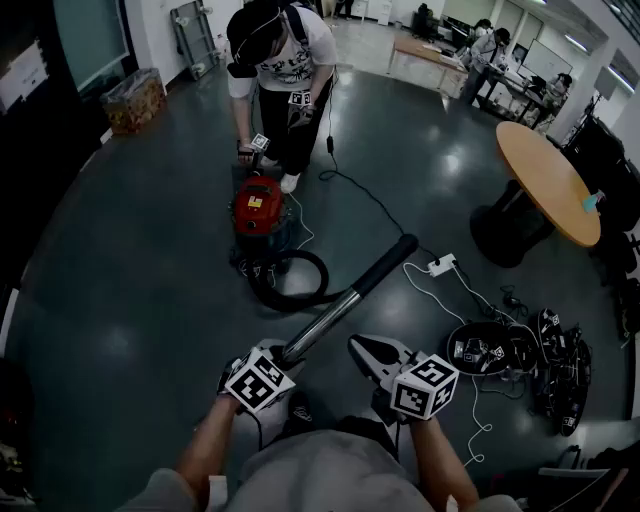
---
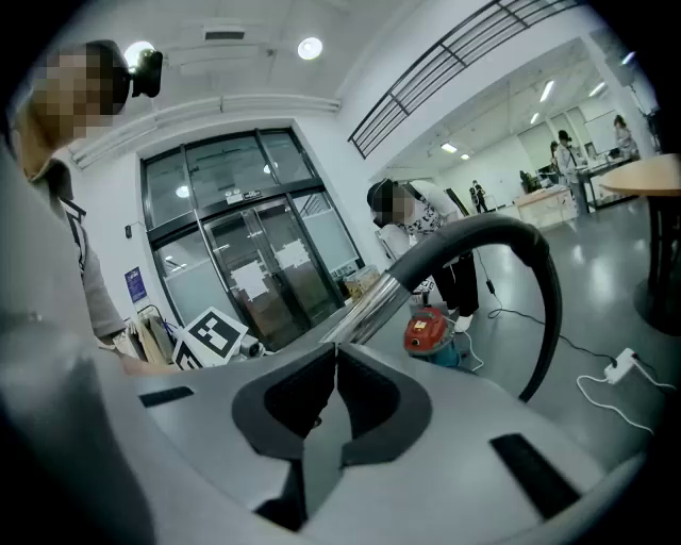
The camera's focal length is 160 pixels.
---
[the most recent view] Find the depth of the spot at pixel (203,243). approximately 2.19 metres
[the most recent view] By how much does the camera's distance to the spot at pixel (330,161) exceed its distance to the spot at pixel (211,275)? approximately 1.09 metres
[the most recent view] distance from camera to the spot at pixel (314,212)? approximately 3.30 metres
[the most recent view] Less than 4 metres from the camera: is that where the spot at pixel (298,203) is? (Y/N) Y
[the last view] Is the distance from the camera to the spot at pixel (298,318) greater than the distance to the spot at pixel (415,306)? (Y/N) Y
